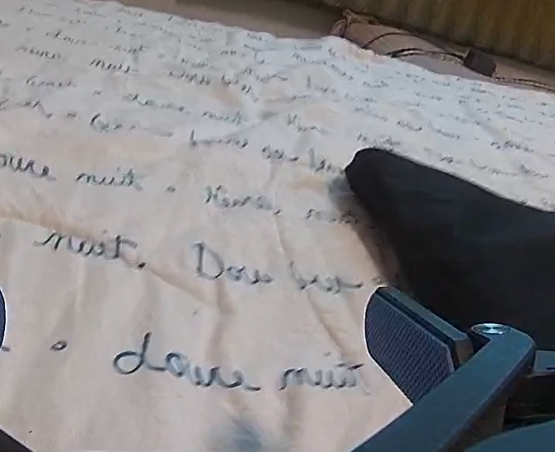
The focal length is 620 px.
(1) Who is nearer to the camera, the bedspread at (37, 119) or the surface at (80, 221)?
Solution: the surface at (80, 221)
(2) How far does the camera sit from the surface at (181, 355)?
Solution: 19.7 cm
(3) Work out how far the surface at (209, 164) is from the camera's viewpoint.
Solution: 33.7 cm
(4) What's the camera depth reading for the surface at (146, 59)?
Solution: 49.0 cm
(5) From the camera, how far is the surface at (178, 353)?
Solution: 19.8 cm
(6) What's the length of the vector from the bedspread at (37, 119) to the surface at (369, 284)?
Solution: 19.6 cm
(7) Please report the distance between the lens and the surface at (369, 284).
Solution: 27.4 cm
